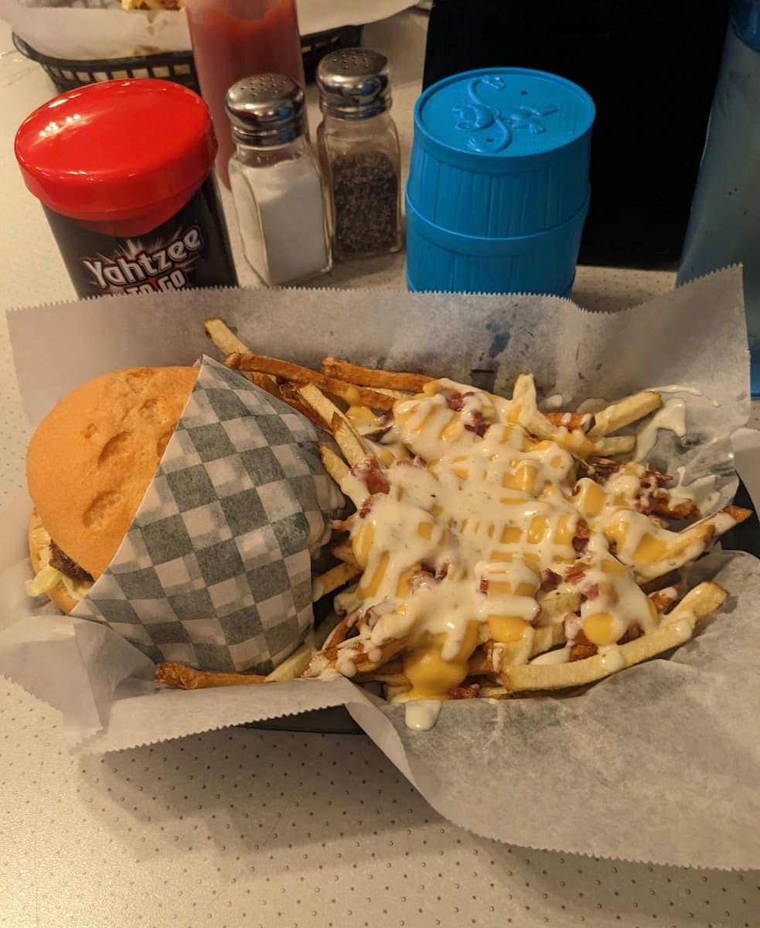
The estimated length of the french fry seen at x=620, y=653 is 0.076 m.
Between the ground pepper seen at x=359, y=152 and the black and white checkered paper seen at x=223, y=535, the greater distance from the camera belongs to the ground pepper.
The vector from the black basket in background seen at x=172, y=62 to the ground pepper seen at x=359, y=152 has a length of 0.141 m.
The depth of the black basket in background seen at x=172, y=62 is 0.577 m.
